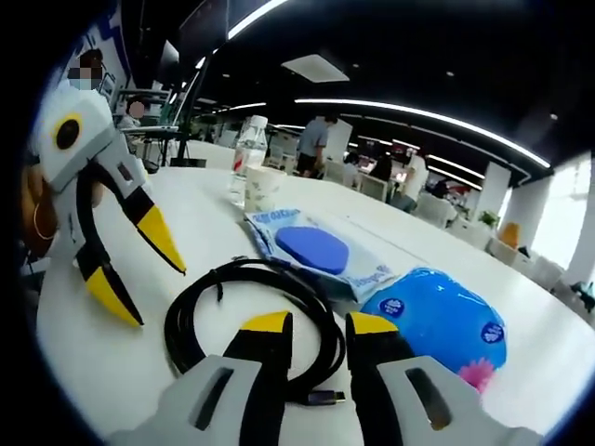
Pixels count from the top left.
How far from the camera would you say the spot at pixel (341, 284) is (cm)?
About 17.5 centimeters.
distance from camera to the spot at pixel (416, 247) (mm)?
Roughly 431 millimeters from the viewpoint.
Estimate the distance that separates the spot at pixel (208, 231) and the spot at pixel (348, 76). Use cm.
My estimate is 440.0 centimeters.
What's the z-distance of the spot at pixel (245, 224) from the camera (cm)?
30.0 centimeters, roughly.
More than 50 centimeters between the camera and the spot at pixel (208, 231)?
no
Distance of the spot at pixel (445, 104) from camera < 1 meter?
no
